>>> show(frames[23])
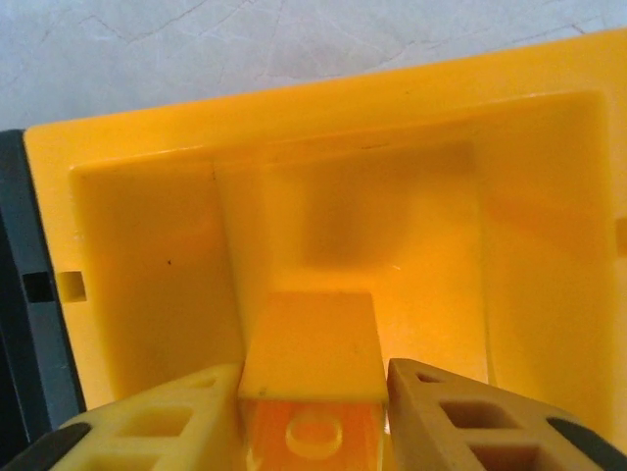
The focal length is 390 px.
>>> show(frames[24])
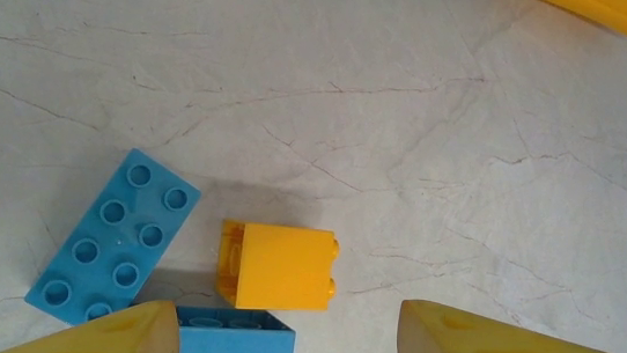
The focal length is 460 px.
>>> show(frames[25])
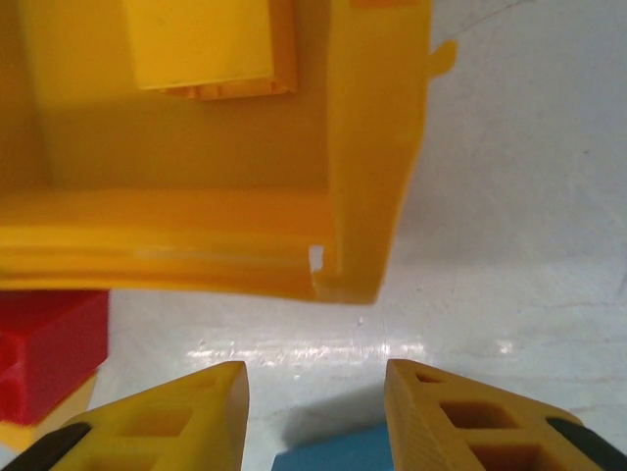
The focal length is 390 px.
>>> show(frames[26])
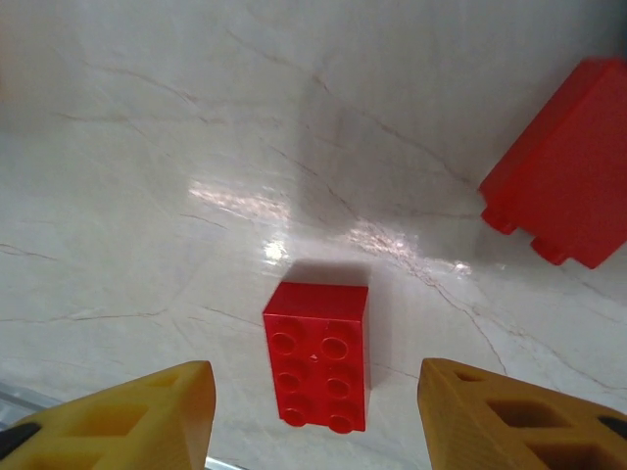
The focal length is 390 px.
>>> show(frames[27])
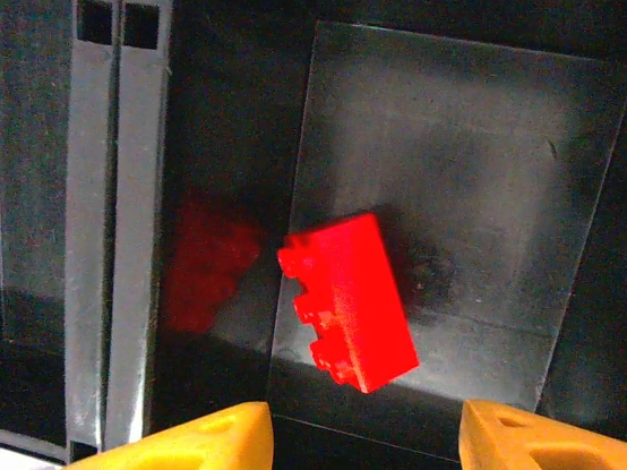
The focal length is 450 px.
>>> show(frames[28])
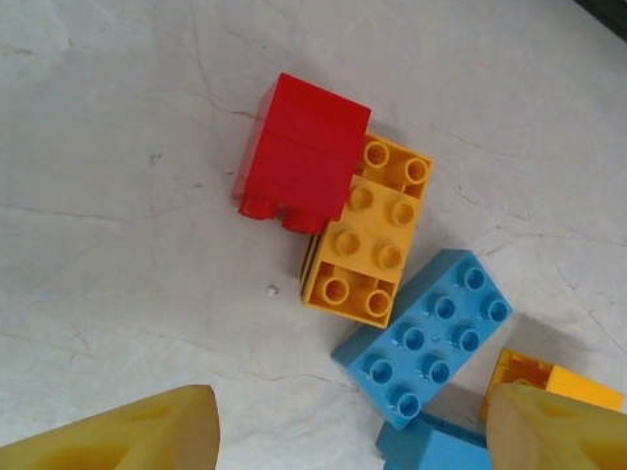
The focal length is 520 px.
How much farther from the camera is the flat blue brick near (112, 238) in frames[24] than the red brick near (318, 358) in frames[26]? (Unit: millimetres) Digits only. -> 40
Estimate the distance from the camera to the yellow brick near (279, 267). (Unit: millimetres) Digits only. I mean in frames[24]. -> 174
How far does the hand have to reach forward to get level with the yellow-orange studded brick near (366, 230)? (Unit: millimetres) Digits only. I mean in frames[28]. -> 90
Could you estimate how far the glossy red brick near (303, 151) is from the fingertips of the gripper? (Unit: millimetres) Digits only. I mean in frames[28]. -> 88
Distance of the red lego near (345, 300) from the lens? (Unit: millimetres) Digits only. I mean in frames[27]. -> 127
